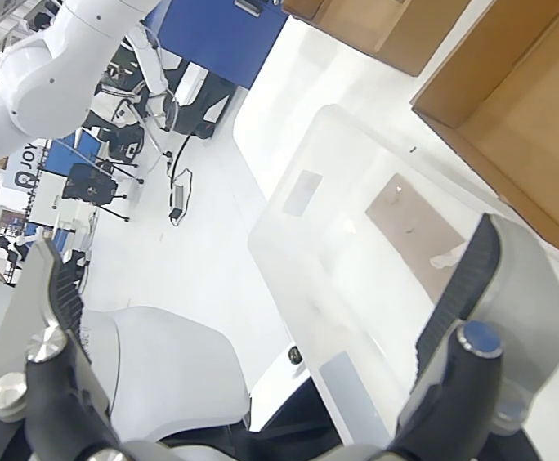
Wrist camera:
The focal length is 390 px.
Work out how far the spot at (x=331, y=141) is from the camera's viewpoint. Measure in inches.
17.5 in.
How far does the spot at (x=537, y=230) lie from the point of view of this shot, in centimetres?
26.1 cm.
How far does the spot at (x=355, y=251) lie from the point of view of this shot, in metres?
0.465 m.
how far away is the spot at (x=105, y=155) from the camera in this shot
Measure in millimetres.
4273 mm.
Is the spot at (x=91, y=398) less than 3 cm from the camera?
No.
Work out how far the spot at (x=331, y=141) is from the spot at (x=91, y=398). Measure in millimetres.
405 mm.
